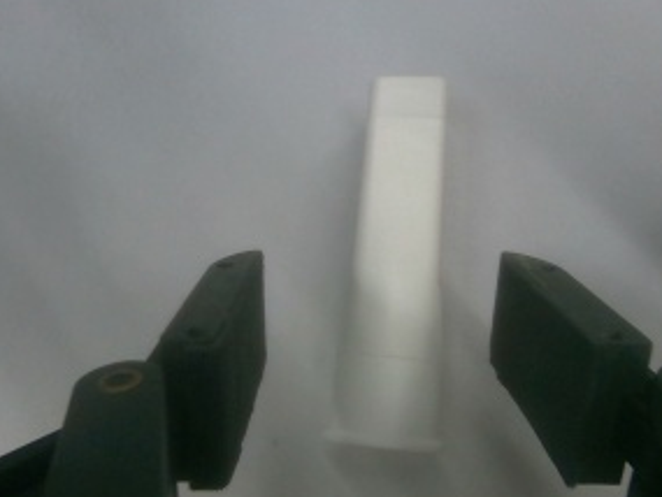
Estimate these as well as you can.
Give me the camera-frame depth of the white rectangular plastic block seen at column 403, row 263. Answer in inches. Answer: 4.4 in
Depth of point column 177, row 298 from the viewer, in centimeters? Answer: 14.2 cm
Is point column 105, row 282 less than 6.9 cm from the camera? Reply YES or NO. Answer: NO
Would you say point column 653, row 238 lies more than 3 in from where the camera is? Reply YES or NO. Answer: YES
